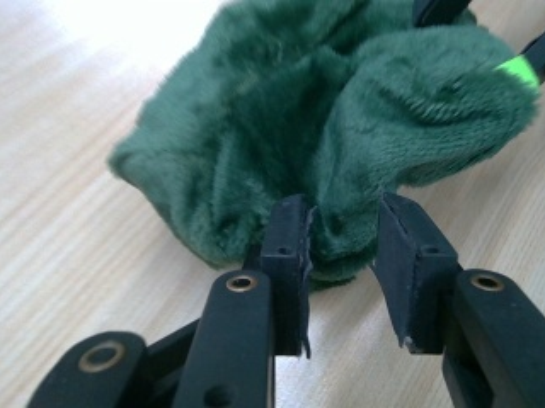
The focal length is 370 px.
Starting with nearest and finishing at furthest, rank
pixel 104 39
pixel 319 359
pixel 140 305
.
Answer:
pixel 319 359 < pixel 140 305 < pixel 104 39

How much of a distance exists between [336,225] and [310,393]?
0.230 ft

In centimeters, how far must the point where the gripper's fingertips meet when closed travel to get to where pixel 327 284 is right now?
4.7

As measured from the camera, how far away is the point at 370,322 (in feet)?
0.474

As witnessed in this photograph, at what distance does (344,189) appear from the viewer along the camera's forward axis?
10.4 centimetres

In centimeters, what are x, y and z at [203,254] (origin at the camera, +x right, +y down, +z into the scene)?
(-2.1, 1.6, 11.9)

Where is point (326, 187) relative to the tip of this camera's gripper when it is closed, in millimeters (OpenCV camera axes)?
(-3, -13, 1)

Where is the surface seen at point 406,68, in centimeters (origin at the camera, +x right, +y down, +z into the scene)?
(4.2, -4.3, 11.3)

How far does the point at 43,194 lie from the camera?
0.203 m

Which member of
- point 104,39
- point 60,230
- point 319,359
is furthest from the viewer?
point 104,39

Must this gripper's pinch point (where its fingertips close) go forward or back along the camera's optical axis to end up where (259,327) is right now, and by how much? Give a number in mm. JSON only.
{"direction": "back", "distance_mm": 54}

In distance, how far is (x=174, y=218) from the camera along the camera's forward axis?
122 mm

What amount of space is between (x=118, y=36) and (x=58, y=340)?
19.9cm

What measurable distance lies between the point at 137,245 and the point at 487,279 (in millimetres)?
154

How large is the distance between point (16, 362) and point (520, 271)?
212mm

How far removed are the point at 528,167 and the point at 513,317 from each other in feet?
0.467

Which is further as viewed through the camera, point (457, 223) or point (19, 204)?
point (19, 204)

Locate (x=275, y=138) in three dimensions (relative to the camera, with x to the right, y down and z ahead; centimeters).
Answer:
(0.1, -2.4, 13.4)

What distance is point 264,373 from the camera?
0.164 ft

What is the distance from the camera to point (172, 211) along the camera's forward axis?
0.123 m

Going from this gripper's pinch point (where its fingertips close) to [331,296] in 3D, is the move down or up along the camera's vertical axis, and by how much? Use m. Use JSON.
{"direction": "down", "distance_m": 0.031}

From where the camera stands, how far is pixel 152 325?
15.9cm

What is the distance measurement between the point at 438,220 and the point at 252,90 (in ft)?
0.321

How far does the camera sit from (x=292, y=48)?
15.0 centimetres

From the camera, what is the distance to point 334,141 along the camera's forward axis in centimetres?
12.6
